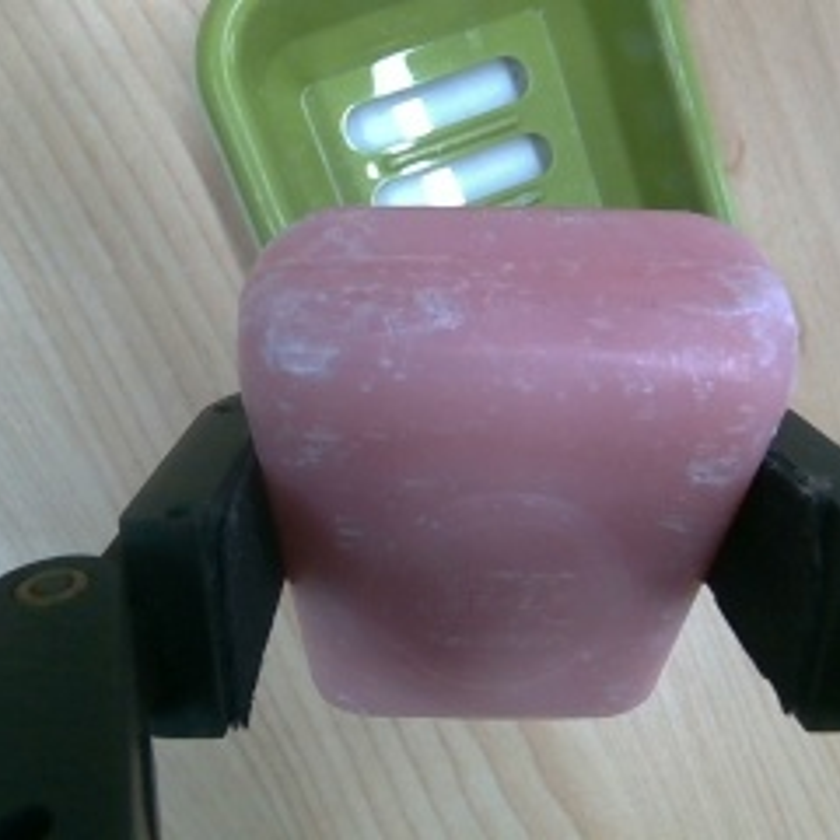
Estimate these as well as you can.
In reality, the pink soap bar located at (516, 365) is 4.7 cm wide.
